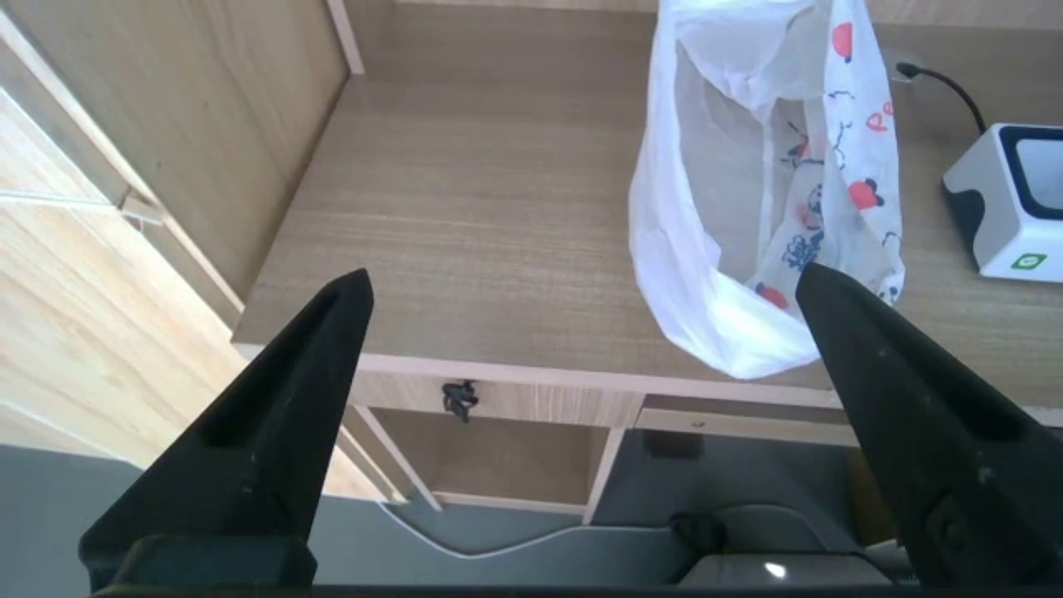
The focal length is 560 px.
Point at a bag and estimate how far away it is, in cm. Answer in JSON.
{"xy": [764, 200], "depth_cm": 46.4}
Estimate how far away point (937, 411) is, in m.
0.08
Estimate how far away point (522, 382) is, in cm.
43.0
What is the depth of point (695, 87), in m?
0.52
